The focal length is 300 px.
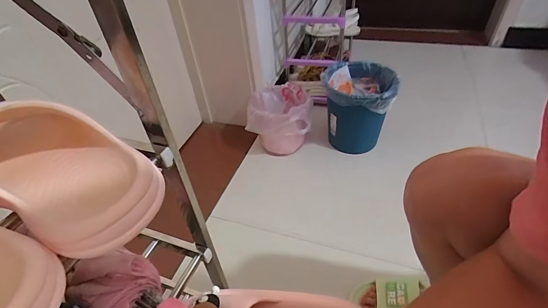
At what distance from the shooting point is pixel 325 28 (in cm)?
136.8

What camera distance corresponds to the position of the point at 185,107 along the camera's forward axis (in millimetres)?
1572

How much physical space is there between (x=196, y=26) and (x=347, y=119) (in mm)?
640

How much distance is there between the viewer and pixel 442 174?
1.140 feet

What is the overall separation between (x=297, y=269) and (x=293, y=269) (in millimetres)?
10

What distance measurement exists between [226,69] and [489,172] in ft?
3.39

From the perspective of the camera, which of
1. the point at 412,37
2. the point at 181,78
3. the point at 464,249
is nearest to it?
the point at 464,249

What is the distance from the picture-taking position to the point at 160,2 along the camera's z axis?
1079mm

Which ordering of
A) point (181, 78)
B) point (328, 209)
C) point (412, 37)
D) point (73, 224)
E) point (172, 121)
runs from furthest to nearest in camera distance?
1. point (412, 37)
2. point (172, 121)
3. point (181, 78)
4. point (328, 209)
5. point (73, 224)

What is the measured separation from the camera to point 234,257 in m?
0.79

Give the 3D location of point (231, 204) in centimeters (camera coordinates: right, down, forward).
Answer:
(-13.9, 16.5, 96.7)

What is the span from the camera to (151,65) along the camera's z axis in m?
1.38

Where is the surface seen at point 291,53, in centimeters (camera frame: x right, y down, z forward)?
(8.6, -48.8, 145.8)

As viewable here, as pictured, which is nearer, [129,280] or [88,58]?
[88,58]

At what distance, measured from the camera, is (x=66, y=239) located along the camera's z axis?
0.17 m

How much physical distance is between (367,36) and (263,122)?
3.826ft

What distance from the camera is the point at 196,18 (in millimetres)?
1069

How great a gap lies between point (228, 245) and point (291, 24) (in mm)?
866

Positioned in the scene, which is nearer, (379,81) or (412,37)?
(379,81)

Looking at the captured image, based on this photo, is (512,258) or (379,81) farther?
(379,81)

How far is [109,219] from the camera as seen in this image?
17.6cm

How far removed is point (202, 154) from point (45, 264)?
41.92 inches

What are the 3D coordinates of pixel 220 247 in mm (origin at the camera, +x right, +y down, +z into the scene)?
(-144, 250, 804)
